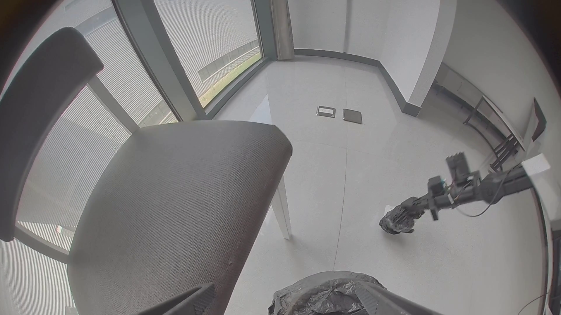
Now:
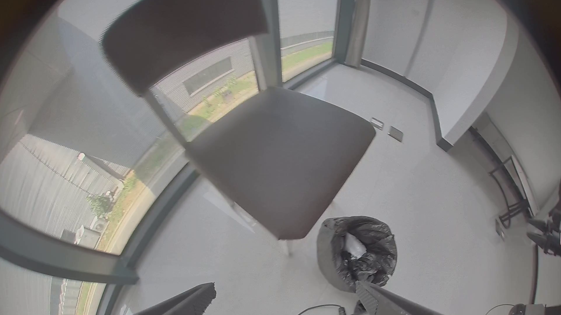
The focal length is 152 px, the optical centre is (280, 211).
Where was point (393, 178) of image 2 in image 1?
[365, 174]
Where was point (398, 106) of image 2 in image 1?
[346, 84]
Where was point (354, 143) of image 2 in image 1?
[222, 209]
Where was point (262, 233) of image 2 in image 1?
hidden
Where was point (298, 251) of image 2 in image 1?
out of view
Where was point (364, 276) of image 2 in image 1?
out of view
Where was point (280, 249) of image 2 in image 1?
out of view
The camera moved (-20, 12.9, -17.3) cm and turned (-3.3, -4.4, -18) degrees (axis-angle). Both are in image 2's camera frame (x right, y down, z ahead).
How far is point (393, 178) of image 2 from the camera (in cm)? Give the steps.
Same point in image 1: (365, 174)
Lens distortion: too large to triangulate
Estimated depth ≈ 76.5 cm
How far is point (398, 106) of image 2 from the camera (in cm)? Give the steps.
Same point in image 1: (346, 84)
Lens distortion: too large to triangulate
Estimated depth ≈ 105.4 cm
